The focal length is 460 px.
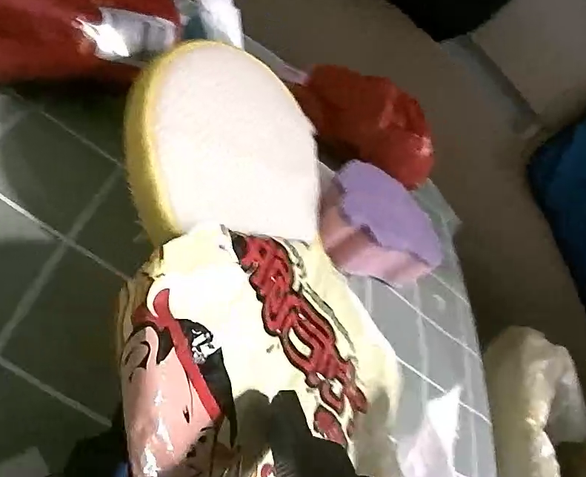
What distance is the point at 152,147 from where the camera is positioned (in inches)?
4.82

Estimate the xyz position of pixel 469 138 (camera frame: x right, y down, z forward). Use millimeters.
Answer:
(180, -102, 430)

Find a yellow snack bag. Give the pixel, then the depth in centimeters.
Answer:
(243, 335), 11.0 centimeters

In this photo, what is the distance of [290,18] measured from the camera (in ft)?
1.24

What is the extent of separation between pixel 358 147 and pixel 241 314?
195 mm

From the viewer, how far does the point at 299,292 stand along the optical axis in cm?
13.9

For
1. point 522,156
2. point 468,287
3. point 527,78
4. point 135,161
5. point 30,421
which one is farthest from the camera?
point 468,287

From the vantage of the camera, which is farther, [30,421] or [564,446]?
[564,446]

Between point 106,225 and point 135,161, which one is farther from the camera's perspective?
point 106,225

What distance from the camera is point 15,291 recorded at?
0.11 metres

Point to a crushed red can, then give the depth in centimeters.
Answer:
(43,16), 13.3 centimeters

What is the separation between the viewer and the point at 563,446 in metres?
0.39

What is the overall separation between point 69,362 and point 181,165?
66mm

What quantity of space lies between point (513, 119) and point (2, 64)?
1.419ft

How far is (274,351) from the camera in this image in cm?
11.7

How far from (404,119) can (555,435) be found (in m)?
0.32

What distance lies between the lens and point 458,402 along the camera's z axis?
0.25 meters

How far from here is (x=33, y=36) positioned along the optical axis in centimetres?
13.4

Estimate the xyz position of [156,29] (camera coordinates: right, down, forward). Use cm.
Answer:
(-5.2, -8.7, 16.7)

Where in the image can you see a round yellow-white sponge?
[228,142]
